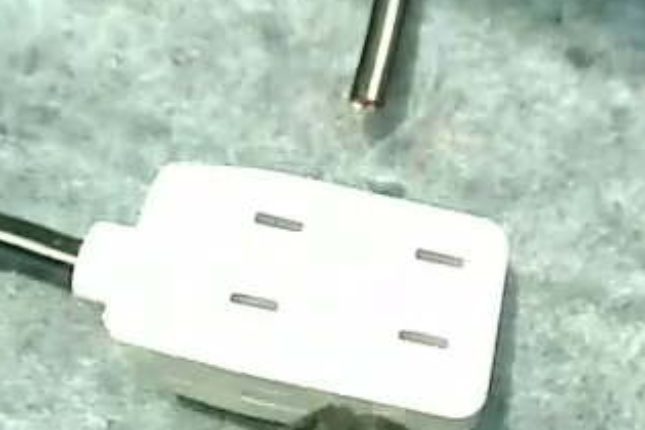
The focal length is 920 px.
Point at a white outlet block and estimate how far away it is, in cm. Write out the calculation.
Location: (306, 304)
Opposite edges: (78, 256), (496, 340)
Span in pixels = sqrt((496 - 78)**2 + (340 - 256)**2) = 426 px
Real span ~ 6.2 cm
Depth = focal length * real span / span in pixels = 920 * 6.2 / 426 = 13.4 cm
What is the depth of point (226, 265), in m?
0.126
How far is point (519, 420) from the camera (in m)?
0.146
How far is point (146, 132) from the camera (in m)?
0.139
